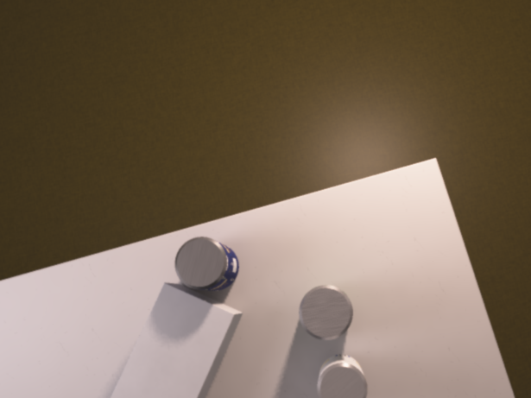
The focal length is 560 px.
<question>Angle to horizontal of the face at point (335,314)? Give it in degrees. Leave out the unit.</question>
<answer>0</answer>
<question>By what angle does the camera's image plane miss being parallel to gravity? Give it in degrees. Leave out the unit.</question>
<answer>78</answer>
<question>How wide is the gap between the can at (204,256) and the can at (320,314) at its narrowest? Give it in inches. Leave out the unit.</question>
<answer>4</answer>
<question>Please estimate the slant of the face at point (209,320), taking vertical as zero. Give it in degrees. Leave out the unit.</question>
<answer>90</answer>
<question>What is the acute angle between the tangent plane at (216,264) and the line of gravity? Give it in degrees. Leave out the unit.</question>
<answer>90</answer>
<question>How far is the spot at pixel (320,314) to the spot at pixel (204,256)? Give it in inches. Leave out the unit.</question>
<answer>7</answer>
